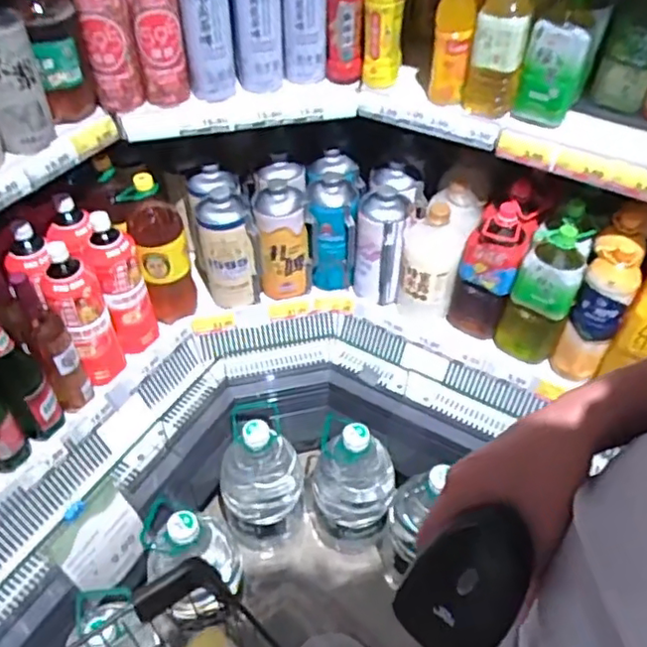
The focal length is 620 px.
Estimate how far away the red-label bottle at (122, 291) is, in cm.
121.5
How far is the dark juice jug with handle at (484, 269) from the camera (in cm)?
127.5
